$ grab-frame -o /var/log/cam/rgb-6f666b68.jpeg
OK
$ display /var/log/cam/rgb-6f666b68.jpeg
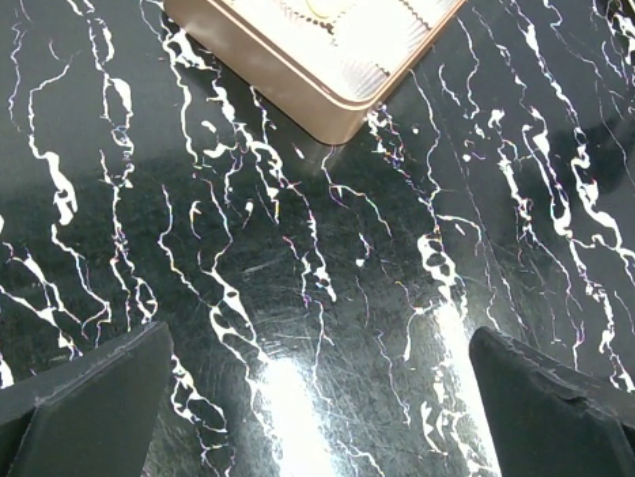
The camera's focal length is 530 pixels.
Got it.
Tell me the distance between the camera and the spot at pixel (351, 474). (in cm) 34.6 centimeters or so.
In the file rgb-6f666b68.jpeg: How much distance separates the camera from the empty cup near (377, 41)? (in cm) Depth: 41.7 centimeters.
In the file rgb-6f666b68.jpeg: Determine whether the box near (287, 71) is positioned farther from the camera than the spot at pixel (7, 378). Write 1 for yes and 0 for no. 1
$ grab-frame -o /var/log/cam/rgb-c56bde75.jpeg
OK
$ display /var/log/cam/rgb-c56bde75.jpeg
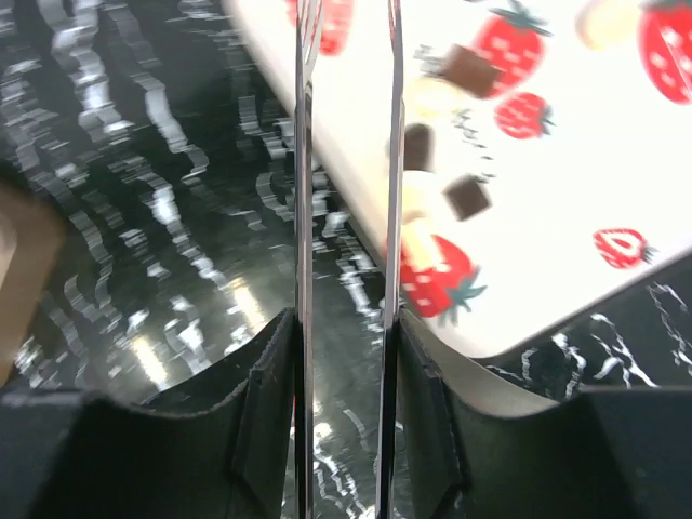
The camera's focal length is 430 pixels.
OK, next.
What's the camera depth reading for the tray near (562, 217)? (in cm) It's 31.2 centimeters away.
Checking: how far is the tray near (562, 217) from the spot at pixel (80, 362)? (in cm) I'd say 41.5 centimeters.
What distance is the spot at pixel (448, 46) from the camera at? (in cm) The spot at pixel (448, 46) sits about 29.2 centimeters away.
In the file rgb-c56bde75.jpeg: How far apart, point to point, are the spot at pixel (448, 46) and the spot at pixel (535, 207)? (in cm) About 13.1 centimeters apart.
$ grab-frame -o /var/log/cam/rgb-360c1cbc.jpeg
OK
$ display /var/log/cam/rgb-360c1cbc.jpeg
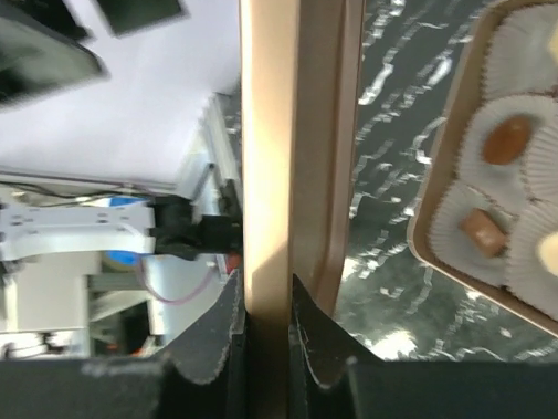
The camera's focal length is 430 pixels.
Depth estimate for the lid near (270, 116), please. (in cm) 8.5 centimeters or so.
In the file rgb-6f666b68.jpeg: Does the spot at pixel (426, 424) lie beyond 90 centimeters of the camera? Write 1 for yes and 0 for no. 0
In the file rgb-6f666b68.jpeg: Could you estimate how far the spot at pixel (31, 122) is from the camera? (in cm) That's 36.6 centimeters.
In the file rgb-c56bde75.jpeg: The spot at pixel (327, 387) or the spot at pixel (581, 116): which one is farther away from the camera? My answer is the spot at pixel (327, 387).
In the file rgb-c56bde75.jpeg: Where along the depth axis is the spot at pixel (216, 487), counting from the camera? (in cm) That's 6.3 centimeters.
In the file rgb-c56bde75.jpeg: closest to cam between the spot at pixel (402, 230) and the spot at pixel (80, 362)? the spot at pixel (402, 230)
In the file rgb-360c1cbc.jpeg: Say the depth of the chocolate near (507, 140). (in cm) The chocolate near (507, 140) sits about 30.9 centimeters away.
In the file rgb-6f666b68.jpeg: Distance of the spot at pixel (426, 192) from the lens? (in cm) 42.5 centimeters from the camera.
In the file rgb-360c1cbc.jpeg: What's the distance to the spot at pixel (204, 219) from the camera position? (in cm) 67.4 centimeters, roughly.
